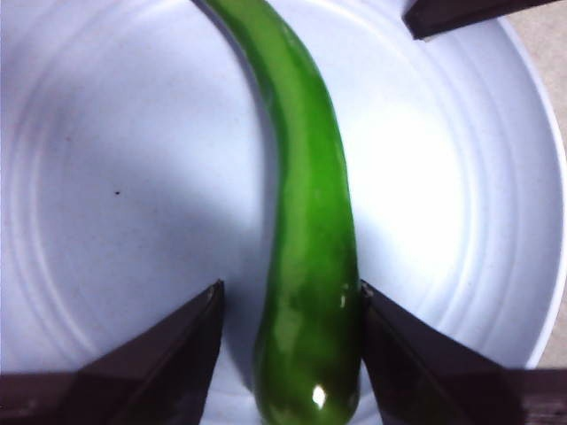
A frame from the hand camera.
Prompt: fingertips to the pepper @ x=311, y=248, full move in tool frame pls
(in millimetres) A rough figure will do. Spell it out.
Response: right by six millimetres / up by twenty-one millimetres / back by nine millimetres

